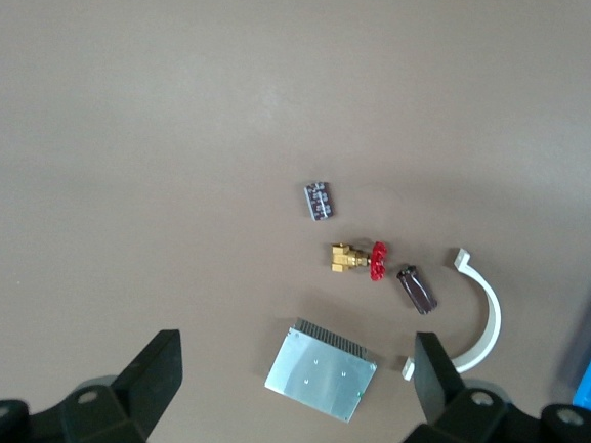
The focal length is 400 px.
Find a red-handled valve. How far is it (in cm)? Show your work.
Pixel: (377, 258)
Edge pixels: (377, 281), (379, 242)
Apparent span = √((379 - 377)² + (281 - 242)²) = 39 px
Actual span ≈ 5.0 cm
Depth = focal length × actual span / apparent span = 400 × 5.0 / 39 = 51.3 cm
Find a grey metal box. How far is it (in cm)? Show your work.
Pixel: (323, 370)
Edge pixels: (280, 351), (365, 389)
Apparent span = √((365 - 280)² + (389 - 351)²) = 93 px
Actual span ≈ 12.8 cm
Depth = focal length × actual span / apparent span = 400 × 12.8 / 93 = 55.1 cm
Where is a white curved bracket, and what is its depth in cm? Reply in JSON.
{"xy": [470, 358], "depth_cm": 54.6}
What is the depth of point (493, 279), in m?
0.548
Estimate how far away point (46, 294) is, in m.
0.599
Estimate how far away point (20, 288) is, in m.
0.600
